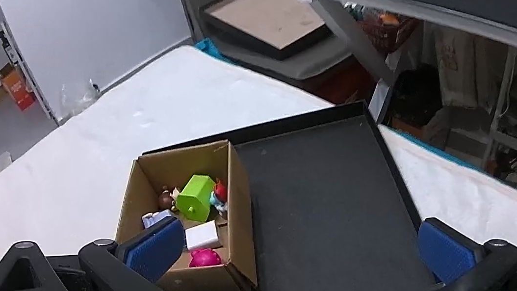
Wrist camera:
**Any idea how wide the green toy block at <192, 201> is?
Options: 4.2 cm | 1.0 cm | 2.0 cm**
4.2 cm

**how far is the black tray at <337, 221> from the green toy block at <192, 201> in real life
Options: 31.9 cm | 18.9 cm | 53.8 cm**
18.9 cm

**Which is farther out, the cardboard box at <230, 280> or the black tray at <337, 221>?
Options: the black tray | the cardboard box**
the black tray

